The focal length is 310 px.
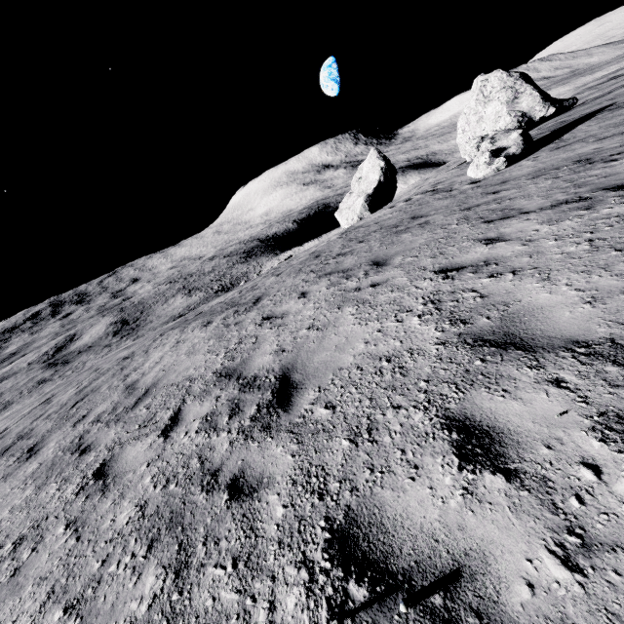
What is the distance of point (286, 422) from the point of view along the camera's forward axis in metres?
3.35

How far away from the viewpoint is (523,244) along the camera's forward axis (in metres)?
4.48

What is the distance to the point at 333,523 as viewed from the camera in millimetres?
2084

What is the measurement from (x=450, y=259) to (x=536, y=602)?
462 centimetres

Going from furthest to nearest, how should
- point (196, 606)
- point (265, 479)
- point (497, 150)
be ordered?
point (497, 150), point (265, 479), point (196, 606)

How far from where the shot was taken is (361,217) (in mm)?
29688

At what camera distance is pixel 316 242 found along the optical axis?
7075cm

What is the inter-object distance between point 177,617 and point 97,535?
1699 mm

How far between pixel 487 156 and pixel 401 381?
36.3ft

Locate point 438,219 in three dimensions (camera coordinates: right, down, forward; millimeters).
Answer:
(3373, -2462, 8336)

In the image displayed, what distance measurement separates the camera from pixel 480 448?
207 centimetres

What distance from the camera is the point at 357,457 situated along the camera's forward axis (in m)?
2.48

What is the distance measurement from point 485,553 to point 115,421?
6.38m

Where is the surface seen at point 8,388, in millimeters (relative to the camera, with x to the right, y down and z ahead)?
(-61692, 15547, 63375)

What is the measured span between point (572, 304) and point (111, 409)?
802 centimetres

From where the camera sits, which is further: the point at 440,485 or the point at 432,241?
the point at 432,241

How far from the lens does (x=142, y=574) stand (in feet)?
7.98

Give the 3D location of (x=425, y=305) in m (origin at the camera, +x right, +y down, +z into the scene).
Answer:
(1.53, -0.09, 4.20)

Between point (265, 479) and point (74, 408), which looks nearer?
point (265, 479)

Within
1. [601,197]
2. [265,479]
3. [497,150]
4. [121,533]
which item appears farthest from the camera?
[497,150]

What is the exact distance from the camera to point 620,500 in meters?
1.50

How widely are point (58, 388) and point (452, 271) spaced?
60.0 feet

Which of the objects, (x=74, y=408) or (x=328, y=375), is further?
(x=74, y=408)
